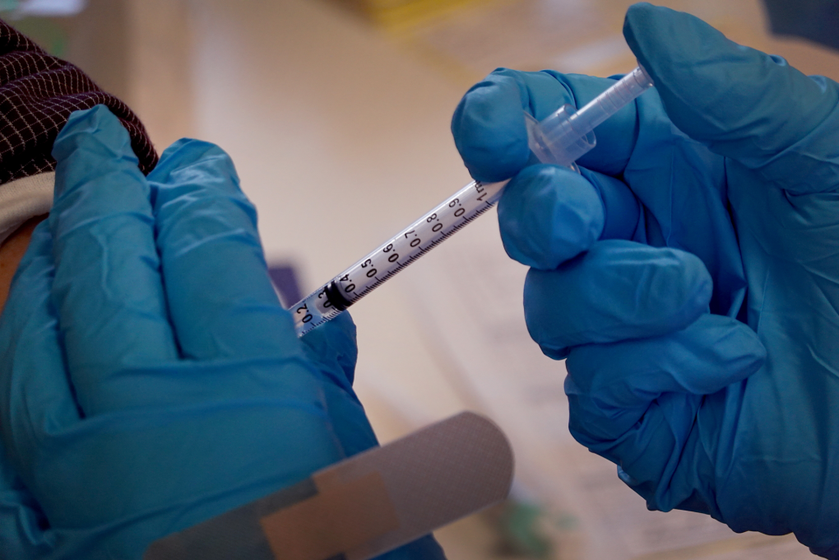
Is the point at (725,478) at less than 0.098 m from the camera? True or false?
False
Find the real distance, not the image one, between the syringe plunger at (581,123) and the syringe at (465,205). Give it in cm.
Approx. 3 cm
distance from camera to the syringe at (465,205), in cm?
Approx. 17 cm
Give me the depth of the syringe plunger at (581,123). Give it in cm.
Approx. 16 cm
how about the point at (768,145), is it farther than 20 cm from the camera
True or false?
False
